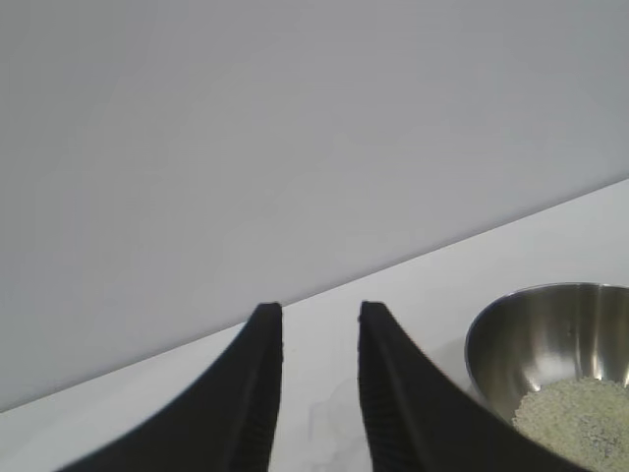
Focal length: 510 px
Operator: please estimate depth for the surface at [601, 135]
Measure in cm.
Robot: about 72.4 cm
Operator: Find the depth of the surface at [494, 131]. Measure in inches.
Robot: about 25.6 in
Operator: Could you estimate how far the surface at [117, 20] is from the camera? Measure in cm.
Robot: about 44.2 cm
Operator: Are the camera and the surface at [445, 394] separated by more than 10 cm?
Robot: no
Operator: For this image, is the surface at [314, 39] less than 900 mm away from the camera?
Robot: yes
